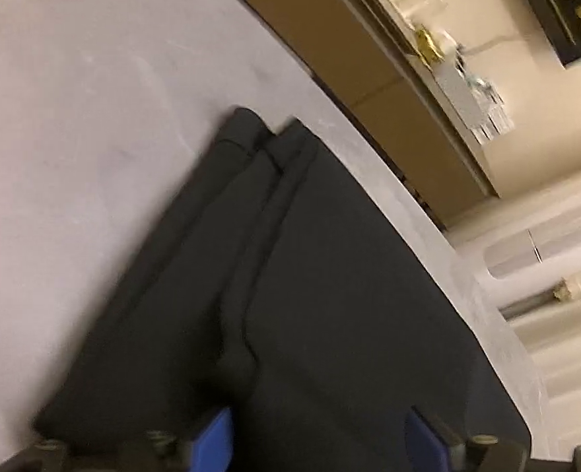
Of point (519, 298) and point (94, 375), which sits deeper in the scene?
point (519, 298)
At what distance from the camera does point (475, 43) appear, in metres? Digits only.
1.61
ok so point (407, 29) and point (470, 117), which one is further away from the camera in this shot
point (470, 117)
